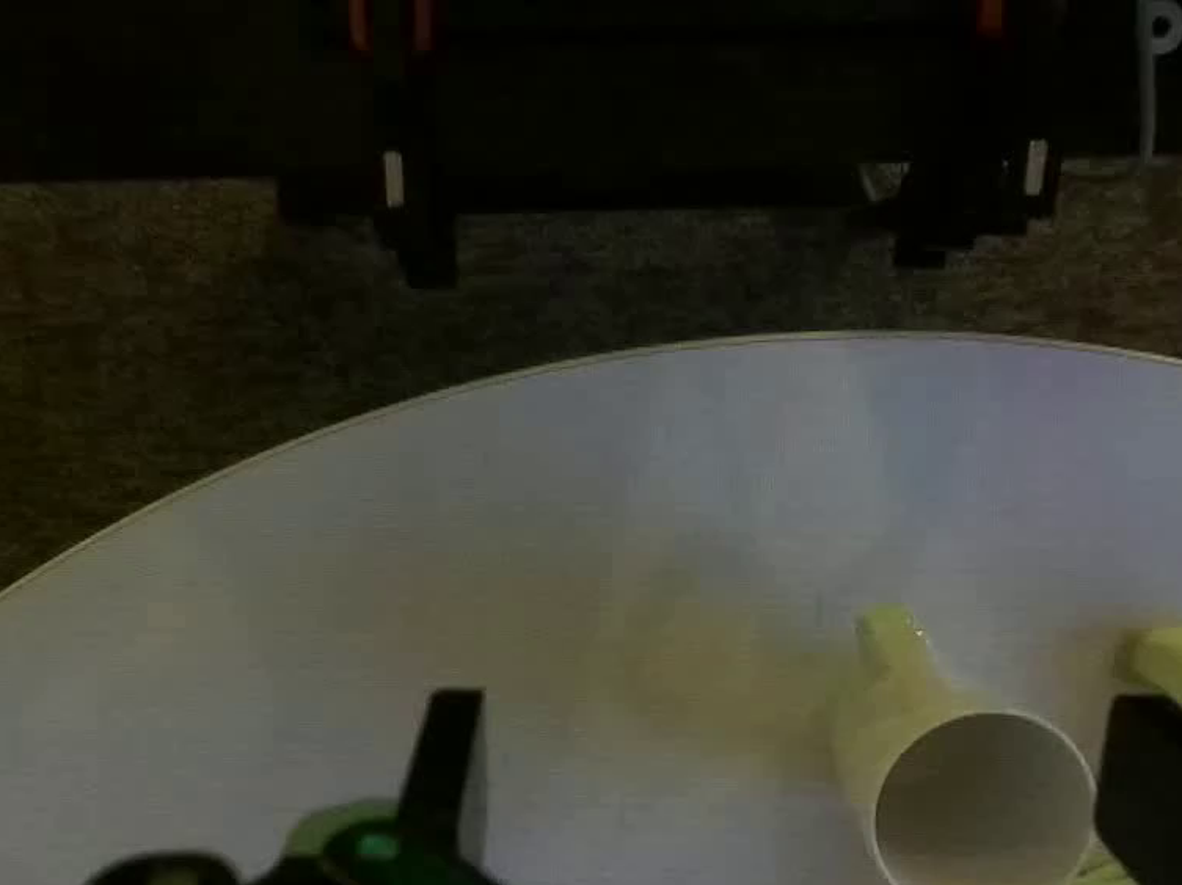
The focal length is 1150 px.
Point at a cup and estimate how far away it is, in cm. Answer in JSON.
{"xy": [969, 786], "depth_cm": 49.1}
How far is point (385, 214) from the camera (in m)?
0.419
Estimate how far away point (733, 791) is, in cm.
51.0
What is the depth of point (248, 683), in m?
0.502
